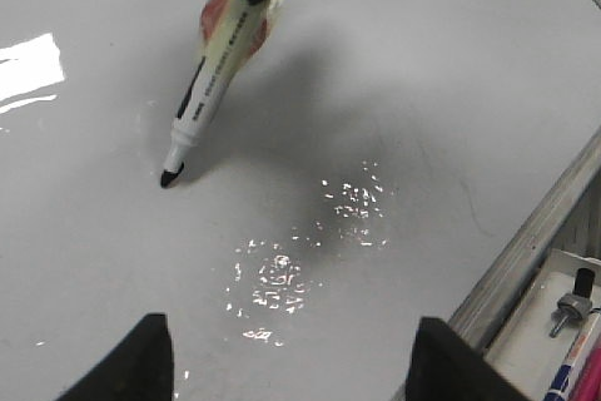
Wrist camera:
Suppose the marker @ (208, 95) slid a tiny bit left within the picture. Would its on-screen distance from the rail @ (540, 244) grow? yes
If the photo were a map with north at the top, would the rail @ (540, 244) be south of the marker @ (208, 95)? yes
If this image were displayed mirrored, would the marker @ (208, 95) show up on the left or right half? right
Sideways bump of the rail @ (540, 244) with the gripper: trailing edge is right or left, camera view? left
If a gradient fades the image to black at its bottom edge, which of the rail @ (540, 244) or the marker @ (208, 95) would be dimmed more? the rail
